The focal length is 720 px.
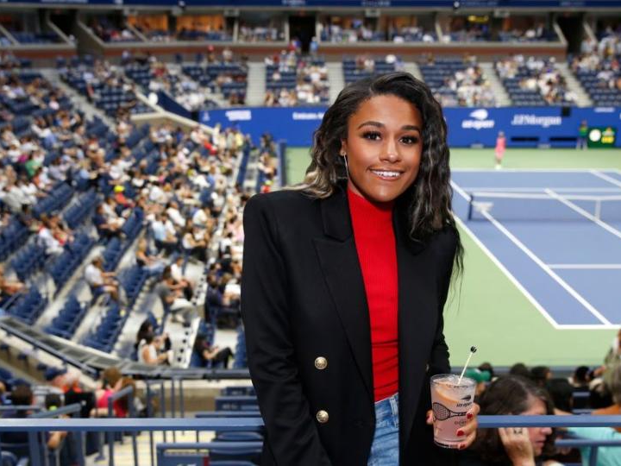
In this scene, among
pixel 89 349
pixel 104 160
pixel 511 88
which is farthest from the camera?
pixel 511 88

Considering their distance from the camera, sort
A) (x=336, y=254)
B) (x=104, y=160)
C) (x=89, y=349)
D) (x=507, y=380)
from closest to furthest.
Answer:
(x=336, y=254) < (x=507, y=380) < (x=89, y=349) < (x=104, y=160)

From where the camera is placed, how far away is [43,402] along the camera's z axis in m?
7.79

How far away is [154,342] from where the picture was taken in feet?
34.3

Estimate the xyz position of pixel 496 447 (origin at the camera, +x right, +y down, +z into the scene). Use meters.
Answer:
(0.78, 0.90, 2.98)

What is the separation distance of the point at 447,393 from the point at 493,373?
20.8 ft

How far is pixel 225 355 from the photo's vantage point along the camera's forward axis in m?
10.4

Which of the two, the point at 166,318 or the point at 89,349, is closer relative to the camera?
the point at 89,349

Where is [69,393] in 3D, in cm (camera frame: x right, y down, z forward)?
(-244, 163, 741)

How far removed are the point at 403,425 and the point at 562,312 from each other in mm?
12283

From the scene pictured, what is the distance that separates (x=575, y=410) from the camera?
7054 millimetres

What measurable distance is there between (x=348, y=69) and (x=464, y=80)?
6.57m

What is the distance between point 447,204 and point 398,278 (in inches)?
14.8

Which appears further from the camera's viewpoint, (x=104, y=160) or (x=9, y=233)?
(x=104, y=160)

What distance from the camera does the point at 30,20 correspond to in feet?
132

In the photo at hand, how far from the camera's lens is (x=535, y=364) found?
454 inches

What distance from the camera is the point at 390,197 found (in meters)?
2.50

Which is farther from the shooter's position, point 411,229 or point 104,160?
point 104,160

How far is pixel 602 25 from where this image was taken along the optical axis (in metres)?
45.6

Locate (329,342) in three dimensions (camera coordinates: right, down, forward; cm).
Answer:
(6, 36, 240)

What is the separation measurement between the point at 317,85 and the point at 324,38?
22.4 ft

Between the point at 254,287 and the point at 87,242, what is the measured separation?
12.9 metres

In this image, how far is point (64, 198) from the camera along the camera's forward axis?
680 inches
